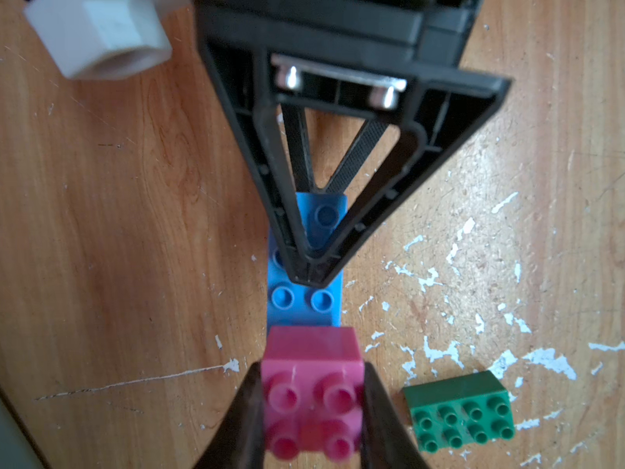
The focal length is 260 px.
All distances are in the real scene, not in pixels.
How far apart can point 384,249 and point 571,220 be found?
0.400 feet

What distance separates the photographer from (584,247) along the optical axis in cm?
17.8

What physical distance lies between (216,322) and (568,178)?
10.17 inches

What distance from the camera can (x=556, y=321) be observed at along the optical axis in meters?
0.187

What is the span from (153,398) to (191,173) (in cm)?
17.2

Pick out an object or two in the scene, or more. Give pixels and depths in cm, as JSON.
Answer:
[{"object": "pink brick", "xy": [310, 349], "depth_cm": 8.8}]

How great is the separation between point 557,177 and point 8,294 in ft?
1.344

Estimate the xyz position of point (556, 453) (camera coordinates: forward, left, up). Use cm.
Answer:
(20.2, -18.1, -15.3)

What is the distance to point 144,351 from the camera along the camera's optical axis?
0.207m

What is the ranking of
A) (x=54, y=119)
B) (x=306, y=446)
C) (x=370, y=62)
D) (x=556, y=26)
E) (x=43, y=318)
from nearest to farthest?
1. (x=370, y=62)
2. (x=306, y=446)
3. (x=556, y=26)
4. (x=54, y=119)
5. (x=43, y=318)

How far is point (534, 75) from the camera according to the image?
16.4cm

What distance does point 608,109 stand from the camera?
165 millimetres

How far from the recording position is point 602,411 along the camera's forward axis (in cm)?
19.5

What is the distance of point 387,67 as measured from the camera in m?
0.054

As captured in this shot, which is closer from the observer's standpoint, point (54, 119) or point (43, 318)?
point (54, 119)

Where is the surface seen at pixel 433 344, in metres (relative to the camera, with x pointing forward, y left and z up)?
(0.194, -0.087, -0.074)

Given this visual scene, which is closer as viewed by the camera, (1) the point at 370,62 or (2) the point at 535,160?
(1) the point at 370,62

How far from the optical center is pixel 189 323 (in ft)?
0.660
